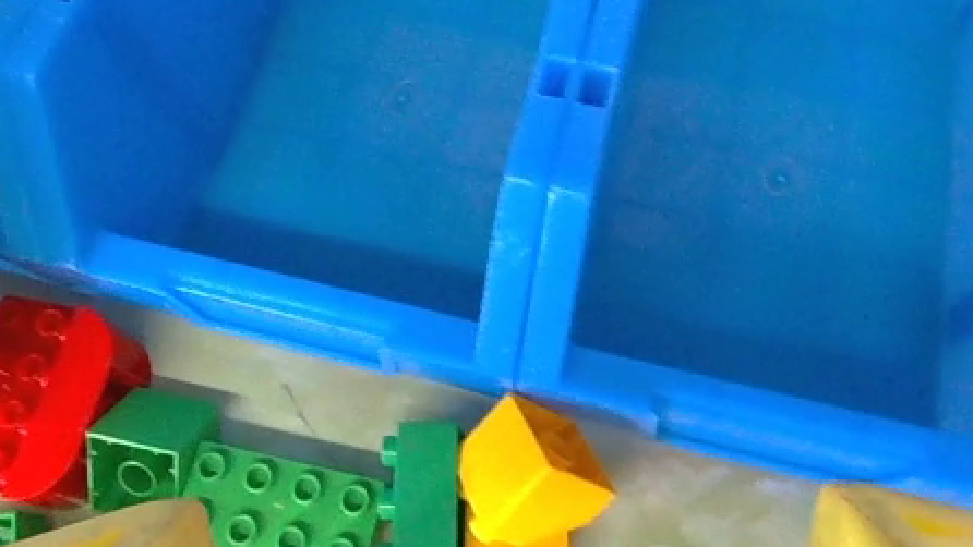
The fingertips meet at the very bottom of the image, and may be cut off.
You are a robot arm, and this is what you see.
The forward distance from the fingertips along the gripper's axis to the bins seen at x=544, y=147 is 13.0 cm.
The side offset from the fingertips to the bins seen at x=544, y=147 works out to 1.0 cm right.
